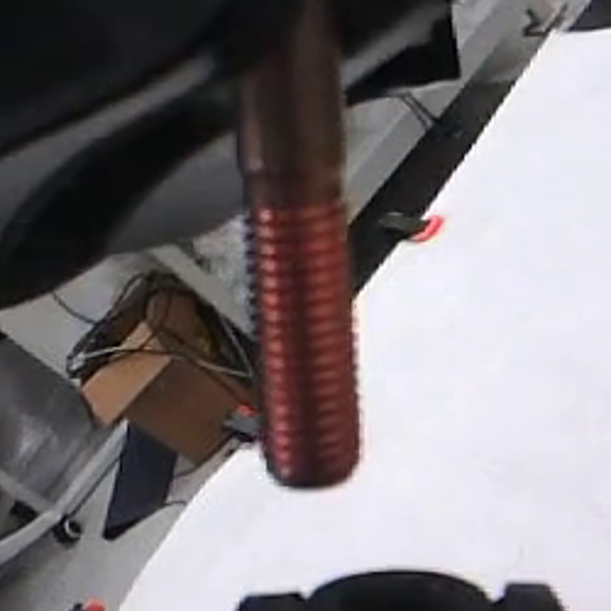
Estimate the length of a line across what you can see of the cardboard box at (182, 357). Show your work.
Actual size ≈ 24.7 cm
Opposite edges: (149, 434), (202, 313)
Size in pixels = √((202 - 149)² + (434 - 313)²) = 132 px
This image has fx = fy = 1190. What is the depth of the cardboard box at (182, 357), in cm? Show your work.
Depth = focal length × actual size / size in pixels = 1190 × 24.7 / 132 = 222.7 cm
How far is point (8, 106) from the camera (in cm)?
11.2
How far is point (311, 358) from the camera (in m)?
0.102
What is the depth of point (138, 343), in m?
2.145
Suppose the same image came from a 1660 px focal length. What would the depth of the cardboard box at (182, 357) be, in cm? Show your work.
Depth = focal length × actual size / size in pixels = 1660 × 24.7 / 132 = 310.6 cm
